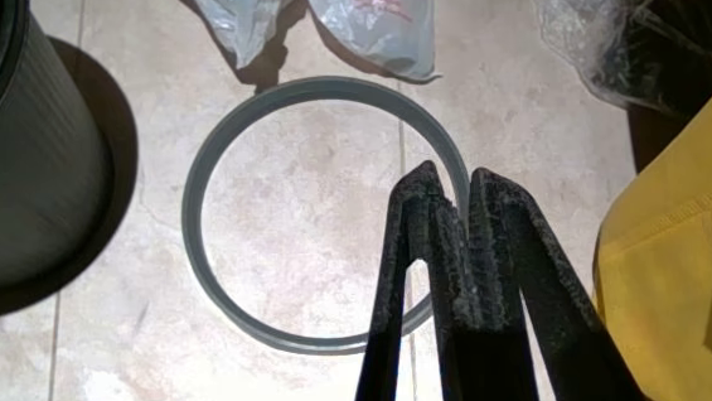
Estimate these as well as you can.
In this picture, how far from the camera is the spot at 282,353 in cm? 67.8 centimetres.
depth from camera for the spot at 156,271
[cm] 70.1 centimetres.
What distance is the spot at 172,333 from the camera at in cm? 68.5 centimetres.
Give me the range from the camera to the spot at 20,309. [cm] 69.3 centimetres.
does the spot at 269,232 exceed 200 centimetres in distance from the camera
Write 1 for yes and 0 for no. 0
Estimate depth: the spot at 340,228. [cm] 70.7 centimetres.
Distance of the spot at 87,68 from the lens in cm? 76.0 centimetres.
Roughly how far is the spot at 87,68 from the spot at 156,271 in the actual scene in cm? 20.4 centimetres.
